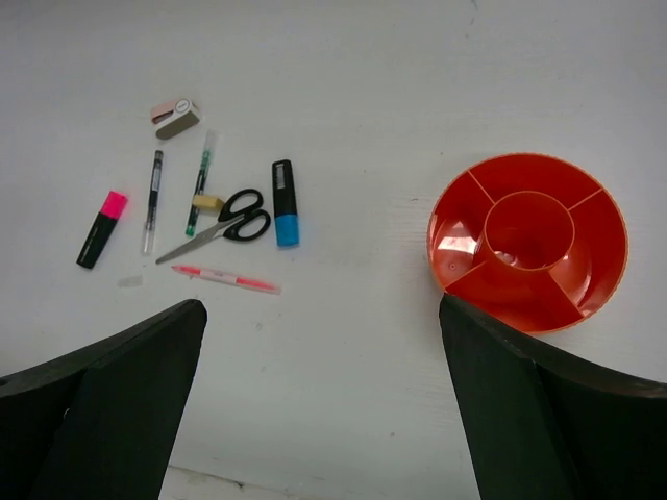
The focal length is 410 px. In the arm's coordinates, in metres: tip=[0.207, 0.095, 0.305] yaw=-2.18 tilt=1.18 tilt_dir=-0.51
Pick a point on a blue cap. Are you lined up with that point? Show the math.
Blue cap: pixel (286, 223)
Where the gripper would land if lowered vertically: (399, 352)
Offset right in the image ~ -0.115 m
Offset up in the image ~ 0.143 m
Image right, in the arm's axes = (cos(yaw), sin(yaw)) = (cos(-2.18), sin(-2.18)) = (-0.572, -0.820)
Image up, in the arm's axes = (-sin(yaw), cos(yaw)) = (0.820, -0.572)
Move = offset right * image right + offset up * image up = -0.115 * (-0.572, -0.820) + 0.143 * (0.820, -0.572) = (0.183, 0.013) m
Goal = tip + move = (0.207, 0.095) + (0.183, 0.013) = (0.390, 0.108) m
Length of the move = sqrt(0.183**2 + 0.013**2) = 0.183 m
Lined up (within 0.02 m)? 0.183 >= 0.02, so no
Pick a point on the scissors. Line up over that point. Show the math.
Scissors: pixel (237, 219)
Where the gripper would land if lowered vertically: (399, 352)
Offset right in the image ~ -0.183 m
Offset up in the image ~ 0.159 m
Image right, in the arm's axes = (cos(yaw), sin(yaw)) = (cos(-2.18), sin(-2.18)) = (-0.572, -0.820)
Image up, in the arm's axes = (-sin(yaw), cos(yaw)) = (0.820, -0.572)
Move = offset right * image right + offset up * image up = -0.183 * (-0.572, -0.820) + 0.159 * (0.820, -0.572) = (0.235, 0.059) m
Goal = tip + move = (0.207, 0.095) + (0.235, 0.059) = (0.442, 0.154) m
Length of the move = sqrt(0.235**2 + 0.059**2) = 0.242 m
Lined up to begin with (within 0.02 m)? 0.242 >= 0.02, so no
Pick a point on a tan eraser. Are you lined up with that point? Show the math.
Tan eraser: pixel (204, 202)
Where the gripper would land if lowered vertically: (399, 352)
Offset right in the image ~ -0.216 m
Offset up in the image ~ 0.176 m
Image right, in the arm's axes = (cos(yaw), sin(yaw)) = (cos(-2.18), sin(-2.18)) = (-0.572, -0.820)
Image up, in the arm's axes = (-sin(yaw), cos(yaw)) = (0.820, -0.572)
Move = offset right * image right + offset up * image up = -0.216 * (-0.572, -0.820) + 0.176 * (0.820, -0.572) = (0.268, 0.076) m
Goal = tip + move = (0.207, 0.095) + (0.268, 0.076) = (0.475, 0.171) m
Length of the move = sqrt(0.268**2 + 0.076**2) = 0.279 m
Lined up (within 0.02 m)? 0.279 >= 0.02, so no
